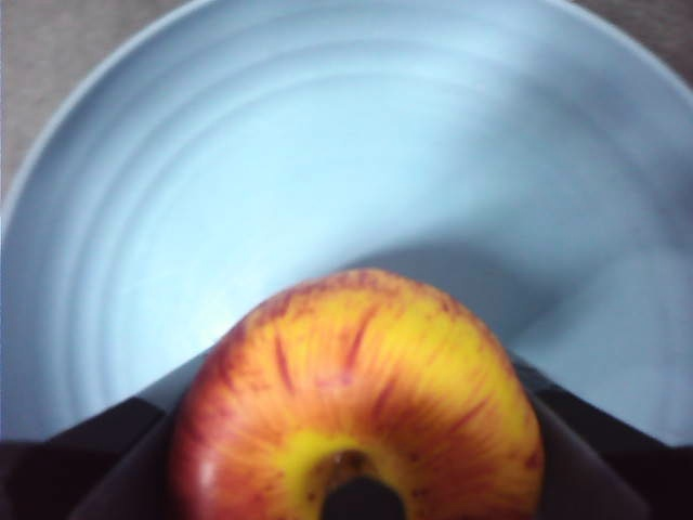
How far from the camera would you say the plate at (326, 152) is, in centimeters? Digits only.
13.3
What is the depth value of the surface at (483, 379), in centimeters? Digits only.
7.8
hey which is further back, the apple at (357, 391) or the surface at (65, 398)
surface at (65, 398)
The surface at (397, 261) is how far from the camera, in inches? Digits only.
5.3
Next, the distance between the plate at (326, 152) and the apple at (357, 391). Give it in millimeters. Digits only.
77
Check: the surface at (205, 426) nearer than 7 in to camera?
yep
